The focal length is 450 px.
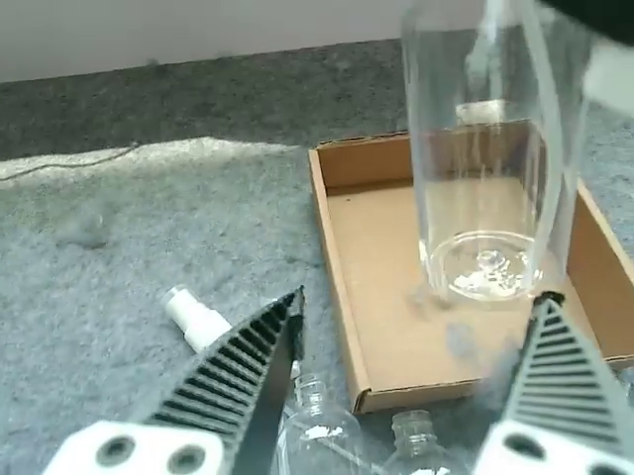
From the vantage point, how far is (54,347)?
251 mm

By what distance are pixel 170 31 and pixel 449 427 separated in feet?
1.150

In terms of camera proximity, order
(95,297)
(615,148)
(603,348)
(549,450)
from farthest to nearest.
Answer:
(615,148) > (95,297) > (603,348) > (549,450)

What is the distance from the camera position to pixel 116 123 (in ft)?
1.138

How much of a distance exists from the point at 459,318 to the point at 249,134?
7.92 inches

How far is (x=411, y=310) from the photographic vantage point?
26.2 cm

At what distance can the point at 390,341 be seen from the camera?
9.90 inches

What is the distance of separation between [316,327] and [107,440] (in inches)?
7.34

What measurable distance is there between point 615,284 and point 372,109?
208 millimetres

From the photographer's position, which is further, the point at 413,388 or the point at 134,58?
the point at 134,58

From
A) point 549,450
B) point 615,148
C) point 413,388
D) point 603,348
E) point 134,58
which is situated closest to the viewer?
point 549,450

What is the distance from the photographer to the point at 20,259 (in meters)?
0.282

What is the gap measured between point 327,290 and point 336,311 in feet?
0.083

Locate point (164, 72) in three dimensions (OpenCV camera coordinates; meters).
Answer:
(-0.128, -0.139, 0.380)

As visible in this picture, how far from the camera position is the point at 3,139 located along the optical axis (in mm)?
337

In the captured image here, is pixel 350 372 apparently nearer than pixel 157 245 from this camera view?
Yes

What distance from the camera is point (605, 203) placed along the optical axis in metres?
0.306

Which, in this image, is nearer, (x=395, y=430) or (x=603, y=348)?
(x=395, y=430)

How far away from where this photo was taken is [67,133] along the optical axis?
34.1 centimetres

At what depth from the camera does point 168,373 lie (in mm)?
243

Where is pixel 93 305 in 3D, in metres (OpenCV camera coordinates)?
(-0.132, 0.041, 0.265)

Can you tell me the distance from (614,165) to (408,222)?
162mm

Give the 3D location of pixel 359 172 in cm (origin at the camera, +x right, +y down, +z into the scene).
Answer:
(2.9, -4.3, 30.2)
